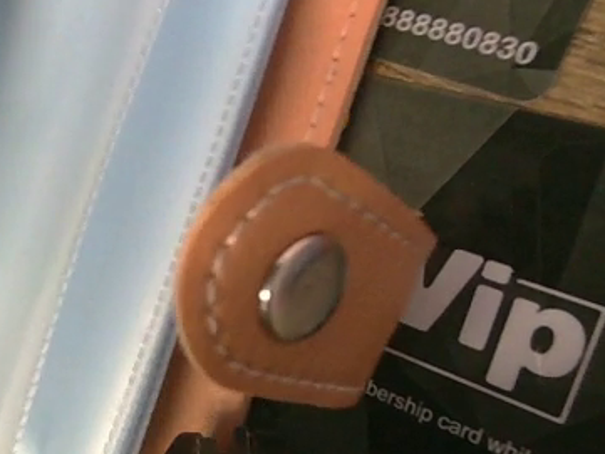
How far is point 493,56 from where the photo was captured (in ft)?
0.278

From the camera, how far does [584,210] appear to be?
8.1cm

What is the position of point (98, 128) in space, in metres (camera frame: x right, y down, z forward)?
(-0.030, -0.015, 0.095)

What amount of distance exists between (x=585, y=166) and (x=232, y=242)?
0.148ft

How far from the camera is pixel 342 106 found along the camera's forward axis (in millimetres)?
88

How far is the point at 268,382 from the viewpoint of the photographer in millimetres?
69

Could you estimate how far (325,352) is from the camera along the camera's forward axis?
0.074 metres

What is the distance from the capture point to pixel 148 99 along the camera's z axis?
91 millimetres

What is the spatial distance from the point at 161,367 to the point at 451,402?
3.9 cm

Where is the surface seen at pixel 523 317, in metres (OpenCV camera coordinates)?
(0.027, 0.011, 0.083)

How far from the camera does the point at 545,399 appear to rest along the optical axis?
3.24 inches

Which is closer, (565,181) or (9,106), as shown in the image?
(565,181)

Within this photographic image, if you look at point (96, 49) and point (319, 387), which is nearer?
point (319, 387)

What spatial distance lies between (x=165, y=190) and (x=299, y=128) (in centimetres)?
2.0

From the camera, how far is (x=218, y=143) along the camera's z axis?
8.6 centimetres

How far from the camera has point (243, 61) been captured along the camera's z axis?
8.5cm

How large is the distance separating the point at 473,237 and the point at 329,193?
1.05 inches

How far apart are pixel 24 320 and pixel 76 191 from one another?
0.073 ft

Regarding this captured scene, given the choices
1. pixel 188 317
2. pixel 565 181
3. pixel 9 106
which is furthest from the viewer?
pixel 9 106

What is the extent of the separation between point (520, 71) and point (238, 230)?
4.4 cm

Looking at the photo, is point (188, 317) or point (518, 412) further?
point (518, 412)

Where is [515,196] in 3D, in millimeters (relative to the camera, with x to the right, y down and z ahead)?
(26, -4, 84)

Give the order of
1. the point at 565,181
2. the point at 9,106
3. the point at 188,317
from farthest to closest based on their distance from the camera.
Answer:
1. the point at 9,106
2. the point at 565,181
3. the point at 188,317
